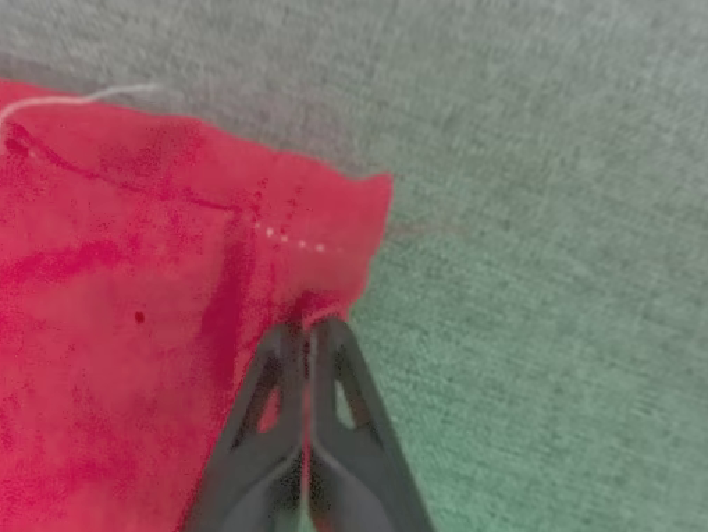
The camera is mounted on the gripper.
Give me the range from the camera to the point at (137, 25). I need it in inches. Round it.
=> 5 in
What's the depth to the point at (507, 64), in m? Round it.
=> 0.13 m
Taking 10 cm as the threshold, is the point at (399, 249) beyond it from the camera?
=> yes
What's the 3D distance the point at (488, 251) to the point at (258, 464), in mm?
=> 70 mm
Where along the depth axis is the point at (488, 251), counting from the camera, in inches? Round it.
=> 5 in
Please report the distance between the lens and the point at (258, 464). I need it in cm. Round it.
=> 7 cm
